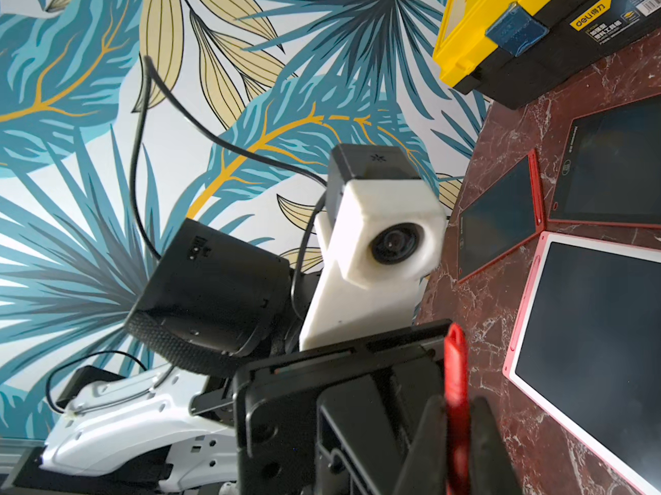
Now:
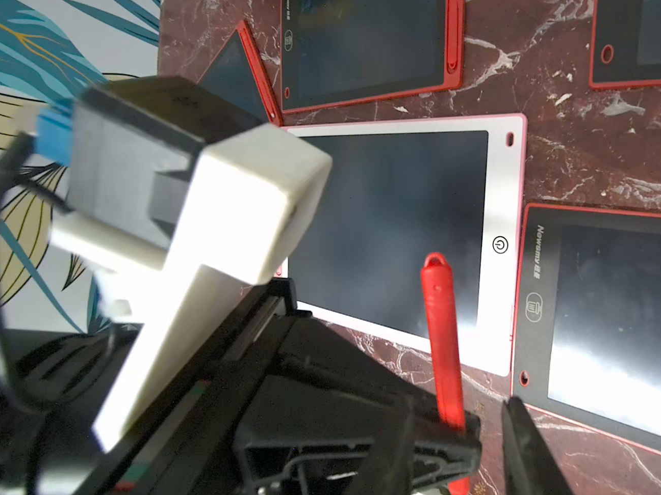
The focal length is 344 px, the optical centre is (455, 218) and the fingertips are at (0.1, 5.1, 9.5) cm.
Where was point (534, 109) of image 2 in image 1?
out of view
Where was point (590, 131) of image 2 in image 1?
out of view
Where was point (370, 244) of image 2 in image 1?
[598, 357]
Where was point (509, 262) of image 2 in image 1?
out of view
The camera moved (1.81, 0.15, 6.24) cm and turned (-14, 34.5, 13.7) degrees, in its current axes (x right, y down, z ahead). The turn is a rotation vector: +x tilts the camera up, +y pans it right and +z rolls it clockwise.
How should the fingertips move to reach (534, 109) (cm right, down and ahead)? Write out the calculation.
In image 1: out of view, so can't triangulate
Estimated depth ≈ 25.7 cm
Right of the camera ≈ 5.9 cm
Down from the camera ≈ -7.6 cm
Offset = (right, down, depth) − fingertips = (5.9, -7.6, 25.7) − (0.1, 5.1, 9.5) = (5.8, -12.7, 16.2) cm
Between the fingers? no
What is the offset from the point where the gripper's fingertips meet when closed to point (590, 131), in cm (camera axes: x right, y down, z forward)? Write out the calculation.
In image 1: out of view, so can't triangulate
Estimated depth ≈ 23.9 cm
Right of the camera ≈ 9.4 cm
Down from the camera ≈ -5.6 cm
Offset = (right, down, depth) − fingertips = (9.4, -5.6, 23.9) − (0.1, 5.1, 9.5) = (9.3, -10.7, 14.4) cm
Between the fingers? no
